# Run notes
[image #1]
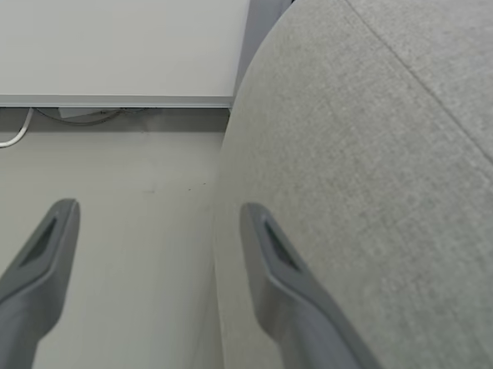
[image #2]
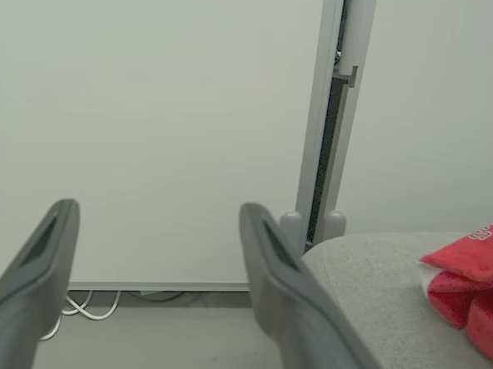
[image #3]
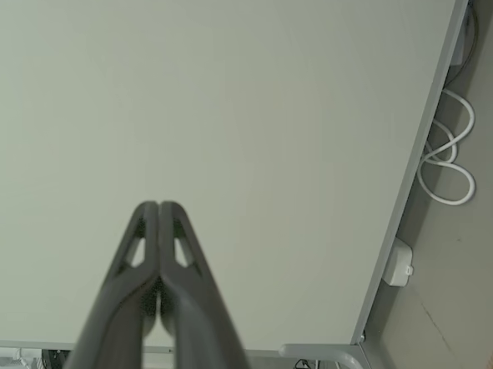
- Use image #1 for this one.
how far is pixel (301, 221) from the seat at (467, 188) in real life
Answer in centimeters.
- 6.7 cm
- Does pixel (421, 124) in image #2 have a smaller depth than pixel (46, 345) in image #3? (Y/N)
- Y
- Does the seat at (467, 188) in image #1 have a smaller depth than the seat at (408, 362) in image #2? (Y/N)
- Y
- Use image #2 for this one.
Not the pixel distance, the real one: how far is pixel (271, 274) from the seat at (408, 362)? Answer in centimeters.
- 29.5 cm
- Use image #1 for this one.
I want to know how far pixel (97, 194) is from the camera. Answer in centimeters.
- 54.2 cm
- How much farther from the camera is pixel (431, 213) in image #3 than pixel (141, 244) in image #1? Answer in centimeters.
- 39.1 cm
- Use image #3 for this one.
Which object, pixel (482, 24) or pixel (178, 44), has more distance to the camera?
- pixel (482, 24)
